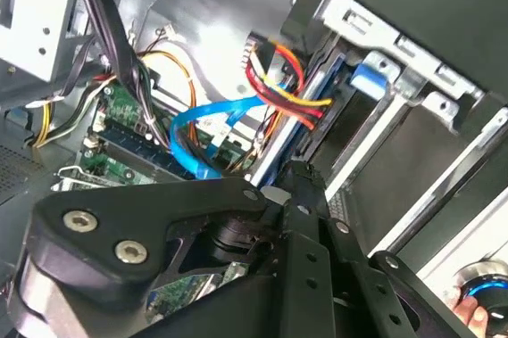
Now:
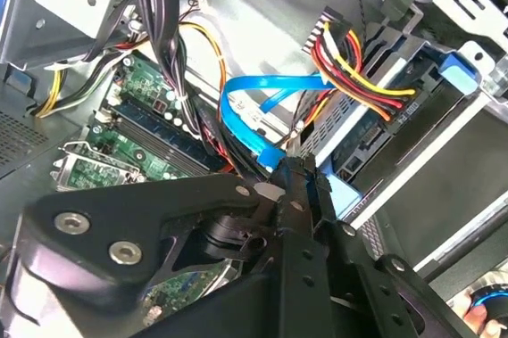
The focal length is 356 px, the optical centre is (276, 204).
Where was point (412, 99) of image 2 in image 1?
[328, 108]
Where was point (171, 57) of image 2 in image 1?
[136, 85]
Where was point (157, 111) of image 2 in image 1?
[138, 133]
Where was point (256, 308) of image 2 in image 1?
on the gripper
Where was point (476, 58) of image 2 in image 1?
[381, 66]
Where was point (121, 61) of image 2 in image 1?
[102, 91]
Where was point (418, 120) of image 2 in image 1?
[343, 126]
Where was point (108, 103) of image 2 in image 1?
[93, 129]
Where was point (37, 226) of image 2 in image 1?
on the gripper
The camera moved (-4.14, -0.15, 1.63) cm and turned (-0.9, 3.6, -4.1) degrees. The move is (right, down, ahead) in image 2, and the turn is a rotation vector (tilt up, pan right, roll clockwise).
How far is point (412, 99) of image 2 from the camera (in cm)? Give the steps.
Match in image 1: (328, 108)
Lens distortion: small
Corrected for the turn = (328, 108) rotated by (0.9, -3.6, 4.1) degrees = (312, 106)
Disparity in x = 312 − 412 = -100 px
Pixels from centre = 312 − 276 = 36 px
Depth = (focal length × move right − pixels from centre × move ahead) ÷ disparity = (356 × (-4.14) − 36 × 1.63) ÷ (-100) = (-1473.84 − 58.68) ÷ (-100) = -1532.52 ÷ (-100) = 15.3 cm
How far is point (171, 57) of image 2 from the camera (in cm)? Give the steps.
Match in image 1: (136, 85)
Lens distortion: small
Corrected for the turn = (136, 85) rotated by (0.9, -3.6, 4.1) degrees = (118, 65)
Disparity in x = 118 − 171 = -53 px
Pixels from centre = 118 − 276 = -158 px
Depth = (focal length × move right − pixels from centre × move ahead) ÷ disparity = (356 × (-4.14) − (-158) × 1.63) ÷ (-53) = (-1473.84 − (-257.54)) ÷ (-53) = -1216.3 ÷ (-53) = 22.9 cm
